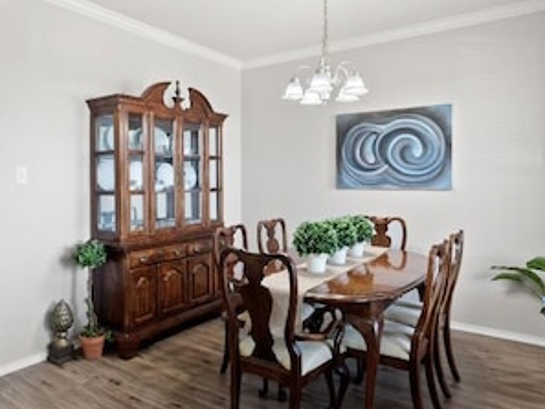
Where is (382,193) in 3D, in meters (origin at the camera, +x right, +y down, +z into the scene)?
(0.97, -0.12, 4.57)

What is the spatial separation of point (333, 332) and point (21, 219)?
2159 mm

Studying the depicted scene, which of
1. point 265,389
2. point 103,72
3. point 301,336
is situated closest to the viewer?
point 301,336

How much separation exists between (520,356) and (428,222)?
120 centimetres

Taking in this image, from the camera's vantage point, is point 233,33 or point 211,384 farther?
point 233,33

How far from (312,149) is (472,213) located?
61.1 inches

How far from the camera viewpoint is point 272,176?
5.18m

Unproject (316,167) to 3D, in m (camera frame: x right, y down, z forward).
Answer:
(0.41, -0.39, 4.90)

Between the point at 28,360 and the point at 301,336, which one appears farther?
the point at 28,360

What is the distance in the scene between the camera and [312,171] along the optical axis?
4923 millimetres

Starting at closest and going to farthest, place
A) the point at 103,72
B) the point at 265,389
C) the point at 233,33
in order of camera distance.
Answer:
the point at 265,389 → the point at 103,72 → the point at 233,33

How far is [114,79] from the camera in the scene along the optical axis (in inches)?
147

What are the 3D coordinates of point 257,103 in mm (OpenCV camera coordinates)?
(-202, -1151, 5251)

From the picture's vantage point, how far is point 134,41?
3889mm

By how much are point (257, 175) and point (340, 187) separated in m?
0.98

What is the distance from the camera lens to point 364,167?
15.1ft

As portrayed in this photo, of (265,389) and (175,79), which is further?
(175,79)

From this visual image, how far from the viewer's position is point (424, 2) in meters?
3.74

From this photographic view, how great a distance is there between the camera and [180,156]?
3918mm

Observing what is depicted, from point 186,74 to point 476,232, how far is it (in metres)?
2.94

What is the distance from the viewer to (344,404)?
2891mm

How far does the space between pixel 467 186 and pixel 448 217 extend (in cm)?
30

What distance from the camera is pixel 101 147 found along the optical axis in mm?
3495
